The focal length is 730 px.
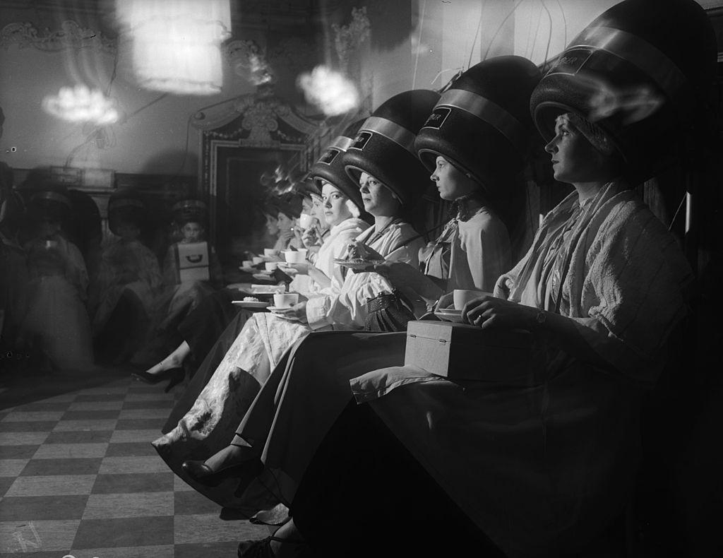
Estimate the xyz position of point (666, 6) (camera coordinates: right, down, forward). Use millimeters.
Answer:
(633, -566, 1511)

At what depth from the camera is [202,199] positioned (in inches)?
199

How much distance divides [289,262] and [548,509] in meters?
2.21

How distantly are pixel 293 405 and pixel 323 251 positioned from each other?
175cm

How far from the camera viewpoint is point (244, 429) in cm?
192

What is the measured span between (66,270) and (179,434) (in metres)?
2.88

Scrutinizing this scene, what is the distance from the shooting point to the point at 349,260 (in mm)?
2324

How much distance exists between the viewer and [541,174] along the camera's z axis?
2.26 metres

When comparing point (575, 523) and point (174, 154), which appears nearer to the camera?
point (575, 523)

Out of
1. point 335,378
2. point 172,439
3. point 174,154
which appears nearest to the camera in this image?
point 335,378

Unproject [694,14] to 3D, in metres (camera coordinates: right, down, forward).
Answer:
(0.68, -0.54, 1.49)

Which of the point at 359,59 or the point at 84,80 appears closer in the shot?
the point at 359,59

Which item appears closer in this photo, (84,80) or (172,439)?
(172,439)

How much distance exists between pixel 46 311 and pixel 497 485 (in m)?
4.20

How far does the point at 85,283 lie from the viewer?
520 cm

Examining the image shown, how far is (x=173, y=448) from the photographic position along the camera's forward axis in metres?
2.65

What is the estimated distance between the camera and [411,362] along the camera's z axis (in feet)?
5.52

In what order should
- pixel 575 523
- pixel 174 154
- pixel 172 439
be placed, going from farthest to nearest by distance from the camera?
pixel 174 154
pixel 172 439
pixel 575 523

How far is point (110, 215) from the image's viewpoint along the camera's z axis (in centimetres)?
519

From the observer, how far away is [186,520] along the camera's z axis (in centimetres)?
242

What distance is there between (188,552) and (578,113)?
1.61 meters

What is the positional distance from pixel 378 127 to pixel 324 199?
80 centimetres

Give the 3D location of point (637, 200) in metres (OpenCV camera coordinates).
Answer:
(0.60, -0.17, 1.57)
